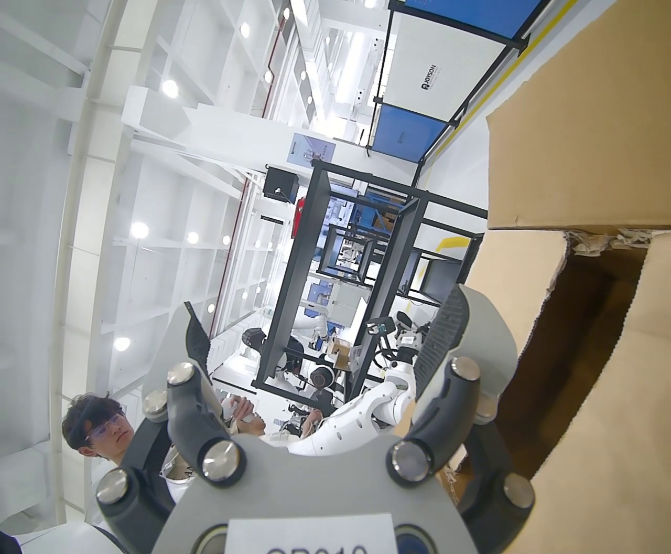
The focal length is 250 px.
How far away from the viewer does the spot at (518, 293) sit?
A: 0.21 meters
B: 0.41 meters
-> A
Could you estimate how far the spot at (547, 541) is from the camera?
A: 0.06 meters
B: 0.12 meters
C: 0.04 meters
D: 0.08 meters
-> B
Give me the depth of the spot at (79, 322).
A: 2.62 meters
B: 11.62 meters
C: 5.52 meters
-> A
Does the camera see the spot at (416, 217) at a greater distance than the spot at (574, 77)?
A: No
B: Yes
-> B
